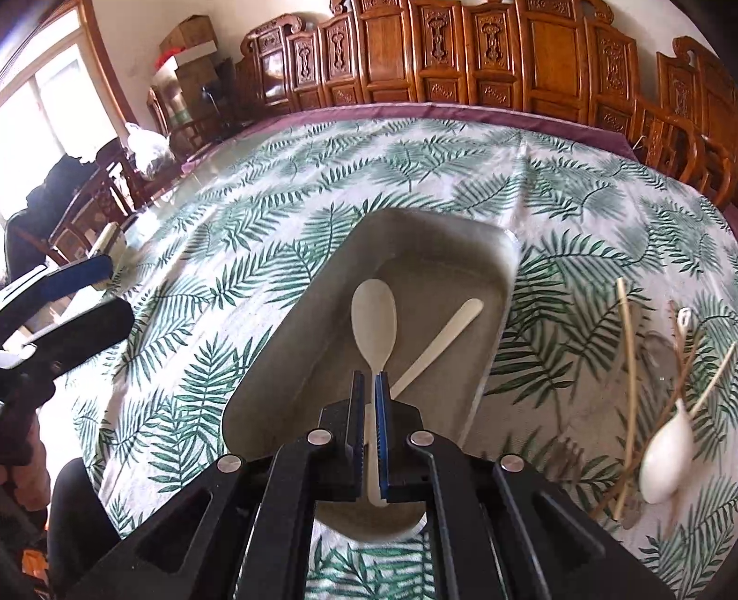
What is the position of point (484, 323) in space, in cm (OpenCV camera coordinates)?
(8.4, 1.7, 19.9)

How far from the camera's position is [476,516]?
0.048 metres

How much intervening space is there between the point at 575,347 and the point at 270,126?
152.4 cm

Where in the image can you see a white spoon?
(666, 457)

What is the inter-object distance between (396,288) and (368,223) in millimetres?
58

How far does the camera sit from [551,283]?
0.211 meters

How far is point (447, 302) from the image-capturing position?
0.715 feet

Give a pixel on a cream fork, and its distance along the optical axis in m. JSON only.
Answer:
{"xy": [439, 340], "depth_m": 0.199}

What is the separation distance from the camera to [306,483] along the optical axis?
61mm

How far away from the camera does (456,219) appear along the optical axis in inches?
8.00

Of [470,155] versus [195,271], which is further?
[470,155]

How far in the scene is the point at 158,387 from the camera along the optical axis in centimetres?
22.6

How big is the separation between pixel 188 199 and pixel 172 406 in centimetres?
49.9

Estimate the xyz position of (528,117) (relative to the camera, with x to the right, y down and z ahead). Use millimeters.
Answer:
(546, -633, 732)

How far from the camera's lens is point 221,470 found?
6.1cm

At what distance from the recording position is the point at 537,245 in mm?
239

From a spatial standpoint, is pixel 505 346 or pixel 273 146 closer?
pixel 505 346

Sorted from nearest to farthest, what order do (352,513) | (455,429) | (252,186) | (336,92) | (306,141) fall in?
(352,513) → (455,429) → (252,186) → (306,141) → (336,92)

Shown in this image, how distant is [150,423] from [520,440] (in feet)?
1.025

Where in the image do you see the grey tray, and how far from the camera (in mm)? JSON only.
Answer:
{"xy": [506, 255], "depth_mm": 189}
